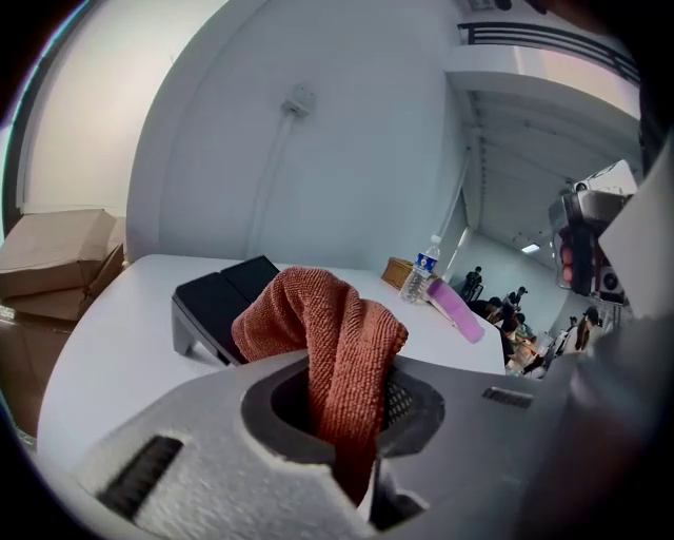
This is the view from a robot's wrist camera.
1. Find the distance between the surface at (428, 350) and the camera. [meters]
Roughly 0.285m.
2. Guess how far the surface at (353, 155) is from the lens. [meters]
About 0.540m from the camera.
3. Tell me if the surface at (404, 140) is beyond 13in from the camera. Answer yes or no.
yes
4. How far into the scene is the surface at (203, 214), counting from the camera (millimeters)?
Estimated at 337mm.
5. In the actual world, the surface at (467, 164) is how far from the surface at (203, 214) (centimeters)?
My estimate is 244.8cm.
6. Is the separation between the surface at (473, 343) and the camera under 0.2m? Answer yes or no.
no
